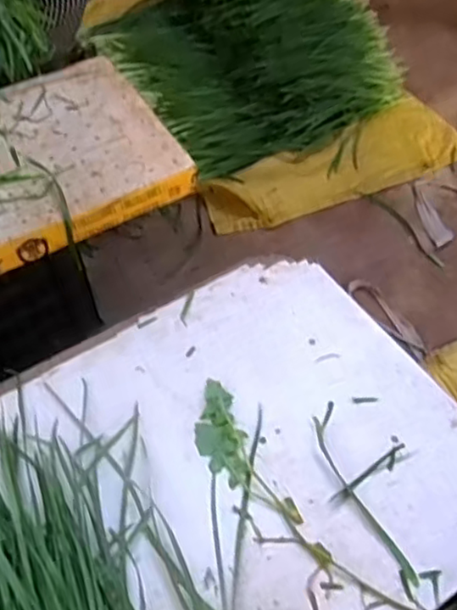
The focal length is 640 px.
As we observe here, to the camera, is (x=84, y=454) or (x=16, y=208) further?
(x=16, y=208)

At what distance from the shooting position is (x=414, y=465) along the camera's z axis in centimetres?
59.1

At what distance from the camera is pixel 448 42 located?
1.373 metres

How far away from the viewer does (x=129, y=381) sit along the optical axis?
0.661 m

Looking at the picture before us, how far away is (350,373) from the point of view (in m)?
0.658

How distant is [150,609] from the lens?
1.735 feet

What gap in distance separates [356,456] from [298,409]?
7.1 centimetres

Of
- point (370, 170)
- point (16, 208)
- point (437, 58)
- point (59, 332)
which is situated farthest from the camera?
point (437, 58)

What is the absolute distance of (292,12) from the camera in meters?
1.323

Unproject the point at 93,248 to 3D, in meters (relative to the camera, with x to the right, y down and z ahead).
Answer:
(-0.235, -0.099, 1.118)

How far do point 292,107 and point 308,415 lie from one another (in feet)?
2.655

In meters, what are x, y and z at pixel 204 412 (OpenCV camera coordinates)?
(-0.023, 0.104, 0.632)

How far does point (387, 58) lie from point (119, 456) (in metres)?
1.056

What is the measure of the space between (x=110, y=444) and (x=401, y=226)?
2.300 ft

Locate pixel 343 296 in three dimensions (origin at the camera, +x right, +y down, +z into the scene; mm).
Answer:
(127, -10, 710)

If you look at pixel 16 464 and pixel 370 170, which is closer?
pixel 16 464

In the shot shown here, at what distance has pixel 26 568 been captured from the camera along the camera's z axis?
1.716 ft

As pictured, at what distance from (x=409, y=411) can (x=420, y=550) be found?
0.416 ft

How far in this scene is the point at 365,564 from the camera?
0.546 meters

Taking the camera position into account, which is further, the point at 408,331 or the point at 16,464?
the point at 408,331

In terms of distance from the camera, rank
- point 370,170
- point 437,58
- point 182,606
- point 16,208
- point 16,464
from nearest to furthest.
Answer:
1. point 182,606
2. point 16,464
3. point 16,208
4. point 370,170
5. point 437,58

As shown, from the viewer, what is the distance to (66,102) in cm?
92.0

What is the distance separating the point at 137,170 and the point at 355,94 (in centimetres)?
62.9
